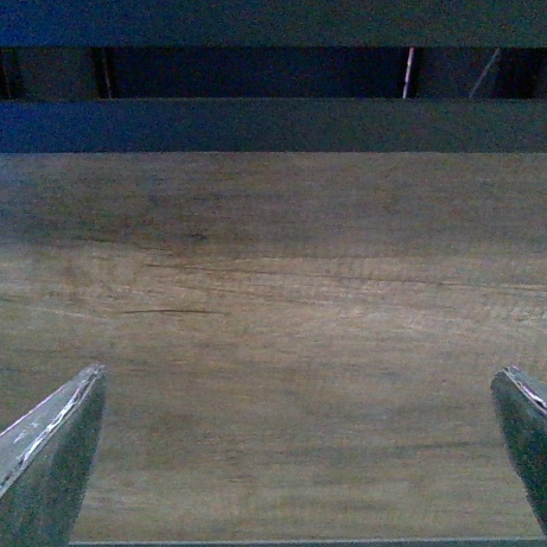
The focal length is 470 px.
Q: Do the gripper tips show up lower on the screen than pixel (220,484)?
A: no
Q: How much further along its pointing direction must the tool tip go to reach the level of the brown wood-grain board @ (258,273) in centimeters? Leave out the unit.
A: 19.2
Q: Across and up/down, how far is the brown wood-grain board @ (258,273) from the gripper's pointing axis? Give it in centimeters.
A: left: 0.8; down: 8.2
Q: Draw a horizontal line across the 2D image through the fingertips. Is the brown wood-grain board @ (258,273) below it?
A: no
